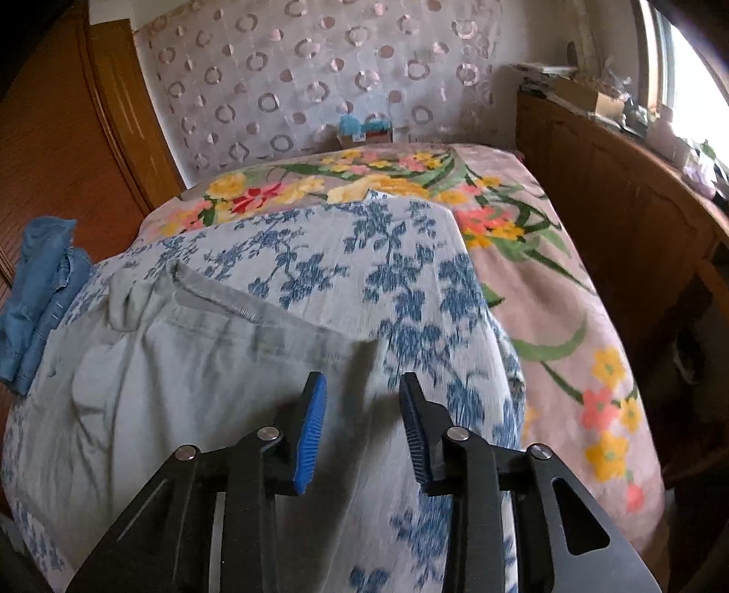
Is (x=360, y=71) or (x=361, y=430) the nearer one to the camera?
(x=361, y=430)

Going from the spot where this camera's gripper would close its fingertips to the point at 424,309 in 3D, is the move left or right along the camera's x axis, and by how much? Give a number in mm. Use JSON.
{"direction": "right", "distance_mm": 39}

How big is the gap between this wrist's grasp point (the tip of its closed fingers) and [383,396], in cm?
1.9

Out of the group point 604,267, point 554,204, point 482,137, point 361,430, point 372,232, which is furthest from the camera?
point 482,137

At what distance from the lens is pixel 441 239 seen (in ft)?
0.738

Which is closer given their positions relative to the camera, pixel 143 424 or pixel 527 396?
pixel 143 424

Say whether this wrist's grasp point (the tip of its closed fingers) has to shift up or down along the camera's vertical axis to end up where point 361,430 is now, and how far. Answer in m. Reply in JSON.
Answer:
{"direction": "down", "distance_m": 0.022}

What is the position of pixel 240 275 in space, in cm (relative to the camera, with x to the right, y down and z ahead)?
(-10.7, -3.4, 23.3)

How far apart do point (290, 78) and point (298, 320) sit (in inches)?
69.02

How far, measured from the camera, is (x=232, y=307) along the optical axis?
20.7 centimetres

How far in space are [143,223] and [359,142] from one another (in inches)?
45.84

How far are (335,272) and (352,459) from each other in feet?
0.455

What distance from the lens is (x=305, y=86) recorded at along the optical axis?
4.090 ft

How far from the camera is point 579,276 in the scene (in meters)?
0.493

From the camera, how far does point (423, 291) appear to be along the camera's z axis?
0.191 meters

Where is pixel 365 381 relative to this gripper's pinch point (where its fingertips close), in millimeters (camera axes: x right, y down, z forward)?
(1, 0, 23)

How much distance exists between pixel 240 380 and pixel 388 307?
0.107 metres

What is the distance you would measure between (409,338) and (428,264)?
69mm

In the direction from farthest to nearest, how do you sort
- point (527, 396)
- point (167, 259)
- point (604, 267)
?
point (604, 267)
point (527, 396)
point (167, 259)

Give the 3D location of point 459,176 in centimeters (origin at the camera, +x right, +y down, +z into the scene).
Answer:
(31.7, -45.1, 81.3)

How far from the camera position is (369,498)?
112mm

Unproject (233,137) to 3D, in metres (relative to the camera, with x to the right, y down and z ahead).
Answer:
(-0.856, -1.170, 1.472)

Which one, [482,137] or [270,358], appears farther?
[482,137]

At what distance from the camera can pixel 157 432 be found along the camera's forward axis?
0.139 metres

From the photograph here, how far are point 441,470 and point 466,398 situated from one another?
76 millimetres

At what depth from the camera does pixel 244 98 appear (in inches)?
49.88

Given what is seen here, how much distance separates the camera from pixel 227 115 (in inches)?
52.78
